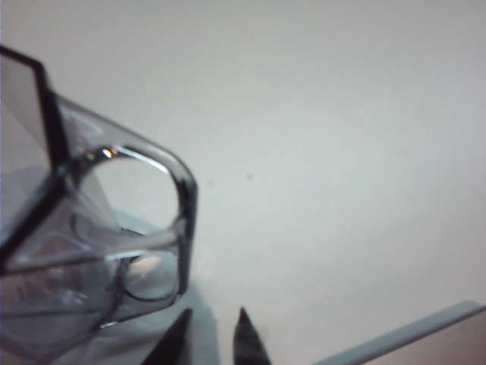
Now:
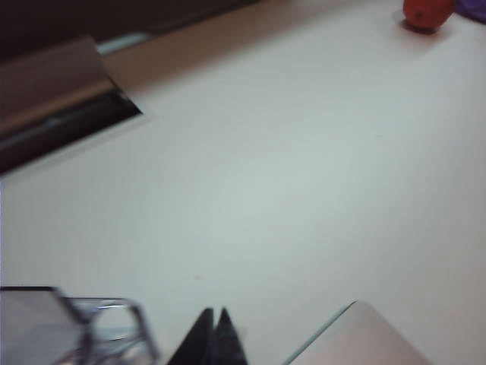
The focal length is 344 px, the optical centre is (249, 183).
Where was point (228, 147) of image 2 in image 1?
[351, 24]
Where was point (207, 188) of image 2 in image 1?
[306, 68]
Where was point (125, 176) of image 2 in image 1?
[196, 16]
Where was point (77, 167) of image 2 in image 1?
out of view
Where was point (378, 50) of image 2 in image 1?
out of view
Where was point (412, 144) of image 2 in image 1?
out of view
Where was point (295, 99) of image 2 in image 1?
out of view
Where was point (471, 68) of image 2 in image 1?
out of view
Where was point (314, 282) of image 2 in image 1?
[438, 253]
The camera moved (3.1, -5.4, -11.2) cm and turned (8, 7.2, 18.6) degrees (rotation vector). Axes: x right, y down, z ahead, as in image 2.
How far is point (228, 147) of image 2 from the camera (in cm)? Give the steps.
Match in image 1: (351, 24)
Lens distortion: small
Corrected for the turn = (351, 24) rotated by (-8, -7.2, -18.6) degrees = (258, 66)
Parallax in y = 66 - 147 = -81 px
Pixels from centre = 66 - 183 = -117 px
Depth = (focal length * move down - pixels from centre * move ahead) / parallax = (344 * (-5.4) - (-117) * (-11.2)) / (-81) = (-1857.6 - 1310.4) / (-81) = -3168 / (-81) = 39.1 cm
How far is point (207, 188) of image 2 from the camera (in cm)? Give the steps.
Match in image 1: (306, 68)
Lens distortion: small
Corrected for the turn = (306, 68) rotated by (-8, -7.2, -18.6) degrees = (231, 114)
Parallax in y = 114 - 188 = -74 px
Pixels from centre = 114 - 183 = -69 px
Depth = (focal length * move down - pixels from centre * move ahead) / parallax = (344 * (-5.4) - (-69) * (-11.2)) / (-74) = (-1857.6 - 772.8) / (-74) = -2630.4 / (-74) = 35.5 cm
